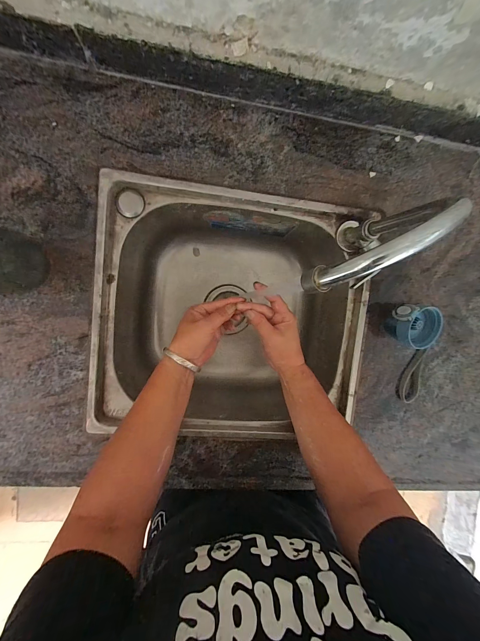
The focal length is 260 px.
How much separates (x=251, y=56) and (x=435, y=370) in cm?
53.6

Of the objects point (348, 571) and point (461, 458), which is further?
point (461, 458)

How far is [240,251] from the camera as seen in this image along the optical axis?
1.852ft

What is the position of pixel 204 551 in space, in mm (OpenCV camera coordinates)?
(-36, 235, 263)

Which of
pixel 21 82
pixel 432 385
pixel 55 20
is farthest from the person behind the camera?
pixel 432 385

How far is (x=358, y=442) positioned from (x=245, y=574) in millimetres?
205

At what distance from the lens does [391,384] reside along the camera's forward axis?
445 millimetres

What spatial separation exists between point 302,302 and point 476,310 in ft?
0.978

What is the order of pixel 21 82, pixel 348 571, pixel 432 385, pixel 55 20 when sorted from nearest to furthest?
pixel 348 571, pixel 55 20, pixel 21 82, pixel 432 385

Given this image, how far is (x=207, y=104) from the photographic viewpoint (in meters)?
0.360

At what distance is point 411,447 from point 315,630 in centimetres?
36.2

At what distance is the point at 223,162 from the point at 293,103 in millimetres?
124

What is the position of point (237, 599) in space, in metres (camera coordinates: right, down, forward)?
(-0.002, 0.233, 0.216)

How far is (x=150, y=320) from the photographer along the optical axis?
0.528m

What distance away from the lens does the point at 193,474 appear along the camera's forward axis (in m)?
0.416

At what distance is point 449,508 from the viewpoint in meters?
1.446

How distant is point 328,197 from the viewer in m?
0.395

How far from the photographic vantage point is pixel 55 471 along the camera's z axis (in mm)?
388

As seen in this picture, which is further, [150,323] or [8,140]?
[150,323]

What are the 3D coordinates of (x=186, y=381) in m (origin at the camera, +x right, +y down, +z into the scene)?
(-0.077, 0.087, 0.372)

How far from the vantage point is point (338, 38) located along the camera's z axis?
0.948ft

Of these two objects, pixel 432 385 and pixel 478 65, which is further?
pixel 432 385

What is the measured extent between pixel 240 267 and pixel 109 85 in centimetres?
34.6
